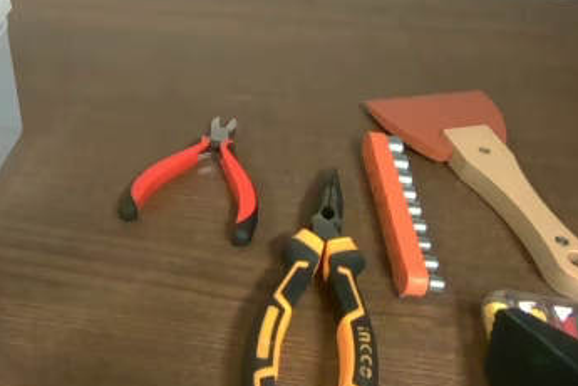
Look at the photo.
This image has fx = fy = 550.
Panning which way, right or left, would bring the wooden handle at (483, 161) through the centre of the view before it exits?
right
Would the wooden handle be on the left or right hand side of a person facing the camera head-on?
left
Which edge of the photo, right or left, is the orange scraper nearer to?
right
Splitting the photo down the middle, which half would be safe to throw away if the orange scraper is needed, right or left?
left
